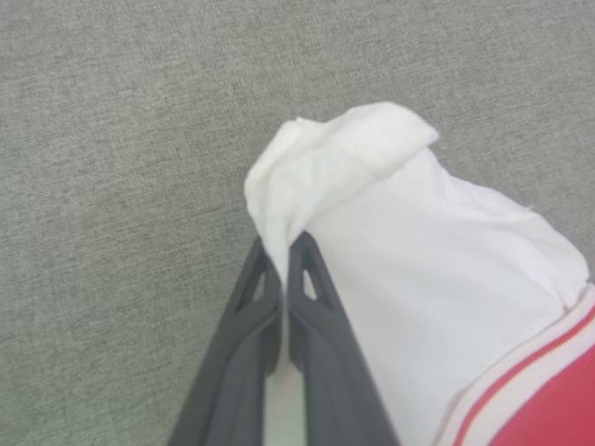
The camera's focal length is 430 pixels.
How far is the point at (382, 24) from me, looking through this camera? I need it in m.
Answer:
0.187
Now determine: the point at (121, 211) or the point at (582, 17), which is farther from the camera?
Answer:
point at (582, 17)
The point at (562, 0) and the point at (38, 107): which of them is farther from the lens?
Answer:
point at (562, 0)
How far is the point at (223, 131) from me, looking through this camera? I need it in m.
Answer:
0.166
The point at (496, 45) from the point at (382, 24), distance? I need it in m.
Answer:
0.054
